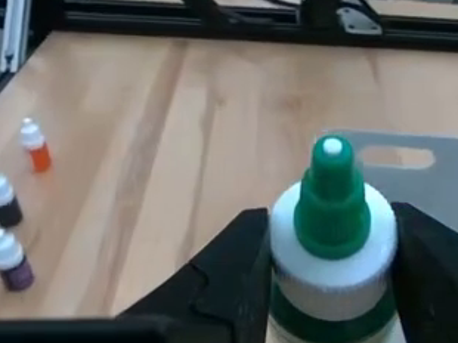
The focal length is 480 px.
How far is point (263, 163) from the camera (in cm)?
44.6
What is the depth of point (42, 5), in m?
0.603
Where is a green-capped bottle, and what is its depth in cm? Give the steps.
Pixel: (331, 213)
Edge pixels: (275, 269), (389, 269)
Apparent size = 389 − 275 = 114 px
True size ≈ 2.2 cm
Depth = focal length × true size ÷ apparent size = 480 × 2.2 ÷ 114 = 9.3 cm
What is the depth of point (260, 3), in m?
0.740
